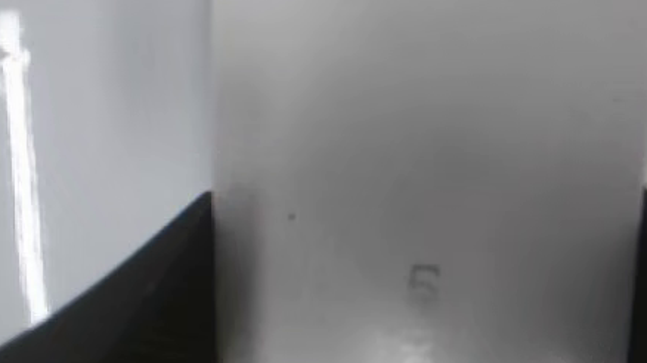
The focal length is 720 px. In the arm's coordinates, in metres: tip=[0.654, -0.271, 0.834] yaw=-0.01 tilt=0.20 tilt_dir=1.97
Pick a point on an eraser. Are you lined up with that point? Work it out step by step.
Eraser: at (432, 126)
Going straight down, the gripper lands at: (420, 235)
Offset right in the picture ≈ 0.003 m
Offset up in the picture ≈ 0.024 m
Picture right, in the arm's axes = (cos(yaw), sin(yaw)) = (cos(-0.01), sin(-0.01)) = (1.000, -0.010)
Picture up, in the arm's axes = (-sin(yaw), cos(yaw)) = (0.010, 1.000)
Move = offset right × picture right + offset up × picture up = 0.003 × (1.000, -0.010) + 0.024 × (0.010, 1.000) = (0.003, 0.024) m
New position = tip + move = (0.654, -0.271) + (0.003, 0.024) = (0.657, -0.247) m
Distance to move = √(0.003² + 0.024²) = 0.024 m
Lined up (within 0.02 m)? 0.024 ≥ 0.02, so no
